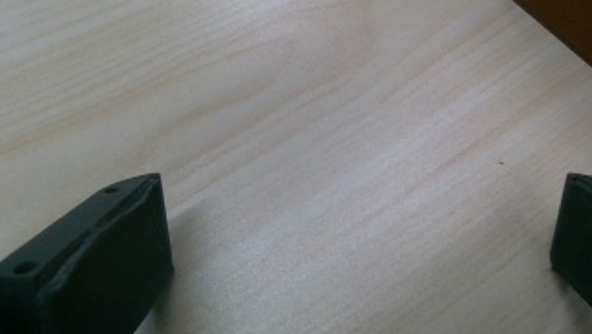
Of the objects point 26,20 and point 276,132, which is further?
point 26,20

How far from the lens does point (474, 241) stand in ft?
0.33

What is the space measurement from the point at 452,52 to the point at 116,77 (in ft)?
0.36

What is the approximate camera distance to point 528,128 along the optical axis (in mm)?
113

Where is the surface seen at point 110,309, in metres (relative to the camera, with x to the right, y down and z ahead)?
(-0.031, 0.024, 0.068)

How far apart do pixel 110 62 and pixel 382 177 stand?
0.312 ft

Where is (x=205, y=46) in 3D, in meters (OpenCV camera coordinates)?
(-0.030, -0.040, 0.133)

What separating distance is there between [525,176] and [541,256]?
2.2 centimetres

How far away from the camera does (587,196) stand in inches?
2.90

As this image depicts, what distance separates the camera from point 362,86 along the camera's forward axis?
12.3 centimetres

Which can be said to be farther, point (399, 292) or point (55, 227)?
point (399, 292)

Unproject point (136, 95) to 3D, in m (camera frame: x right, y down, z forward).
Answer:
(-0.049, -0.022, 0.126)

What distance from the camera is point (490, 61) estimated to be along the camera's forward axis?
12.4cm

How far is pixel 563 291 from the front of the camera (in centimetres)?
9.3

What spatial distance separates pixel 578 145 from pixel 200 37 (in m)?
0.12

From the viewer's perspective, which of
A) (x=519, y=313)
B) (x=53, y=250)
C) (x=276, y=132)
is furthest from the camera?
(x=276, y=132)

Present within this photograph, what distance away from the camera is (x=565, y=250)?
80 mm

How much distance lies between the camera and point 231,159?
0.11m

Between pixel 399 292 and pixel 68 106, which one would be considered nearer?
pixel 399 292

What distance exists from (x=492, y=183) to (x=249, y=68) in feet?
0.27

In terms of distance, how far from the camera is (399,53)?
5.02 inches

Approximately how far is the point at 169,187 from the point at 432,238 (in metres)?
0.07

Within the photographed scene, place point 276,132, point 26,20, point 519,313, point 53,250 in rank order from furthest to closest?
point 26,20 > point 276,132 > point 519,313 > point 53,250
